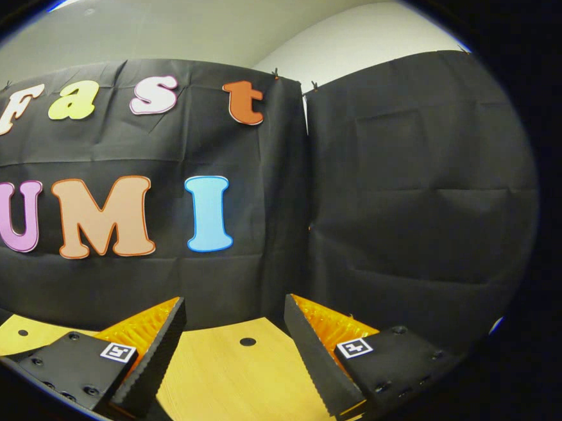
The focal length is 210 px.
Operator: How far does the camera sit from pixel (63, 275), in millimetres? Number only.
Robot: 361
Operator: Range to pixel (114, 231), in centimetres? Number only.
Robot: 49.9
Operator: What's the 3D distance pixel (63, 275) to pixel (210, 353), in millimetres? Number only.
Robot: 549
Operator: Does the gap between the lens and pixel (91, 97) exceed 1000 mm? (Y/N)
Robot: N.
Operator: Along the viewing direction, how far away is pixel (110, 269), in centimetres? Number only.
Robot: 47.2
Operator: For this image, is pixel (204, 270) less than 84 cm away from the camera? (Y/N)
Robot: Y.
